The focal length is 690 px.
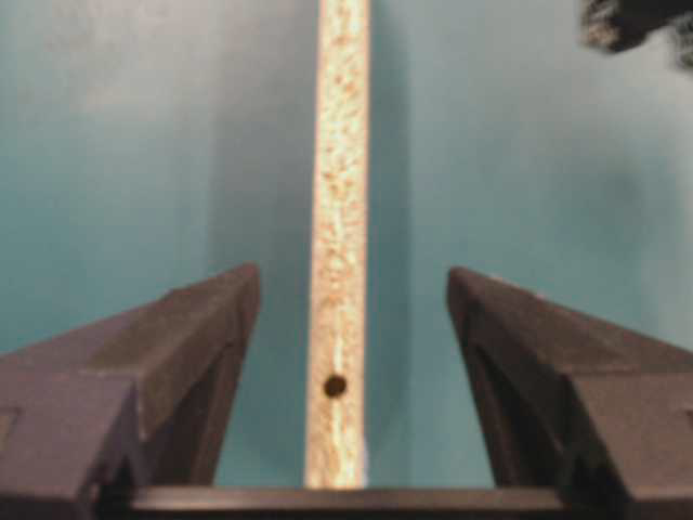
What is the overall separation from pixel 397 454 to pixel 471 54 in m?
0.15

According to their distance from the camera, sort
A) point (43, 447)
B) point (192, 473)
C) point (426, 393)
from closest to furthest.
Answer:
point (43, 447)
point (192, 473)
point (426, 393)

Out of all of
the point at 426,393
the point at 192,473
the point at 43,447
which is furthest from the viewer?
the point at 426,393

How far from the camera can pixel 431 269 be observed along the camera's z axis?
9.88 inches

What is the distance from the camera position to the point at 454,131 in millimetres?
263

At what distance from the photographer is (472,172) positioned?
0.851 ft

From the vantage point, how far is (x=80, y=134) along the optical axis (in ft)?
0.86

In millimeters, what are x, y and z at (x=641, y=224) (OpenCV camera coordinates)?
(114, -12, 255)

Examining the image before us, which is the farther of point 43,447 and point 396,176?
point 396,176

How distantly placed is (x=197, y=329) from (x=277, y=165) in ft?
0.53

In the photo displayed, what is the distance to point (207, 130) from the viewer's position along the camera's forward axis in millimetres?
262

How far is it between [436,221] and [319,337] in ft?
0.26

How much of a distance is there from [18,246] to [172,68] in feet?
0.29

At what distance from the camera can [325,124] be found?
21.1 centimetres

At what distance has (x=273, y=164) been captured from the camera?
0.26 m

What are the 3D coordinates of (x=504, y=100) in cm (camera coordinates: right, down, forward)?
(6.5, -6.0, 26.6)

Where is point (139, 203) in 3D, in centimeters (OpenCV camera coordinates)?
(-7.3, -2.0, 25.6)

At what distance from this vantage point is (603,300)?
9.78 inches

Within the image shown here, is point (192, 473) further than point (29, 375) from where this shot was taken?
Yes

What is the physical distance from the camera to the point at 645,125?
264mm

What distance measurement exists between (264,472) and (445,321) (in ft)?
0.27

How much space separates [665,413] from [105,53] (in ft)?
0.82

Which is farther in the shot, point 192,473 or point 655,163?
point 655,163
